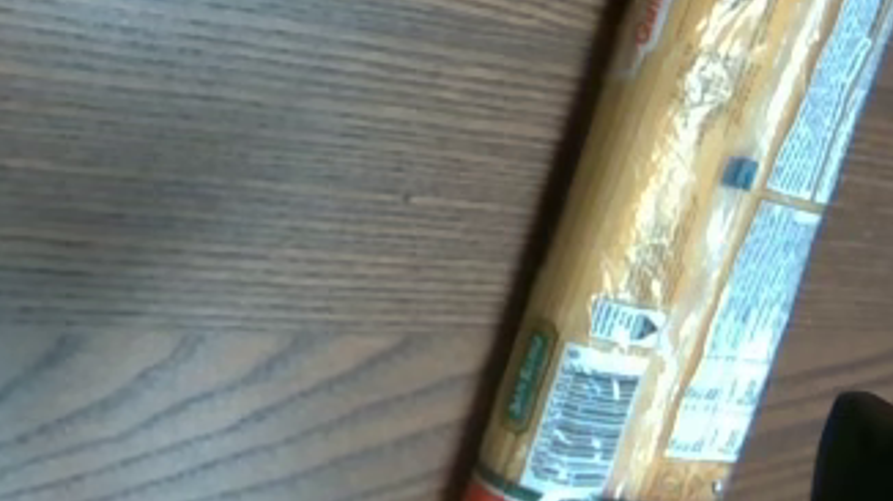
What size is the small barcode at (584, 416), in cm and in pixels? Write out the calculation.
Real span: about 4.3 cm
Opposite edges: (559, 494), (606, 354)
Apparent span = sqrt((606 - 559)^2 + (494 - 354)^2) = 148 px
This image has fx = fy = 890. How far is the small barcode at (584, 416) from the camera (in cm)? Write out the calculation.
Depth = focal length * real span / apparent span = 890 * 4.3 / 148 = 25.9 cm
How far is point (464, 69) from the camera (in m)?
0.239
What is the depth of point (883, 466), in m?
0.083
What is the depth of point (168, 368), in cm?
22.8
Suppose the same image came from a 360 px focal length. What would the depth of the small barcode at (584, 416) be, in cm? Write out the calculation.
Depth = focal length * real span / apparent span = 360 * 4.3 / 148 = 10.5 cm
